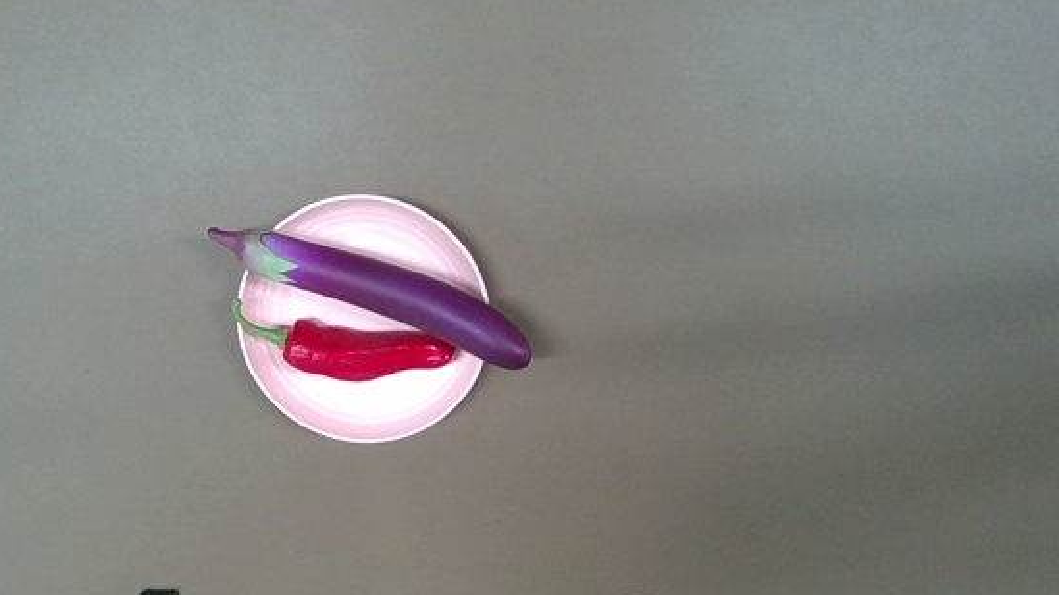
[request] How far should the jaws open to grab the long purple eggplant? Roughly is fine.
[reply] 0.04 m.
[request] How big is the long purple eggplant along its longest side? Roughly is fine.
[reply] 0.25 m.
[request] What is the Euclidean distance between the pink plate at 393,407 and the red chili pepper at 347,355? Roughly is fine.
[reply] 0.07 m.
